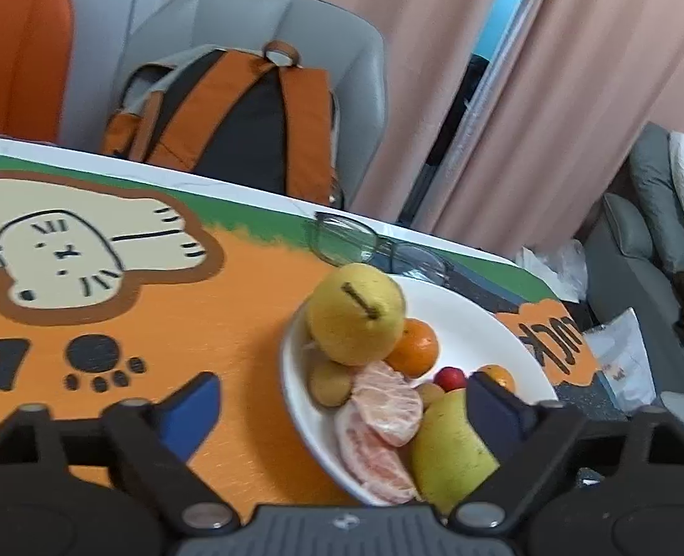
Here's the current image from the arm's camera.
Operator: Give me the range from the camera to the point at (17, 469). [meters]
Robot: About 0.062 meters.
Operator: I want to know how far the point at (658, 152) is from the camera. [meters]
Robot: Depth: 1.702 meters.
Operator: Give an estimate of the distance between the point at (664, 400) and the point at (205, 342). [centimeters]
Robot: About 114.2 centimeters.
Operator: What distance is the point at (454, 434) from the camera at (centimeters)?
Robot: Close to 23.7 centimeters.
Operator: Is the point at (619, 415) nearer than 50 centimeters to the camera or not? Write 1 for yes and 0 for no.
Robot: 1
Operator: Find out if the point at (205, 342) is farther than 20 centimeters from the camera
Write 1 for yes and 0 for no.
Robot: 1
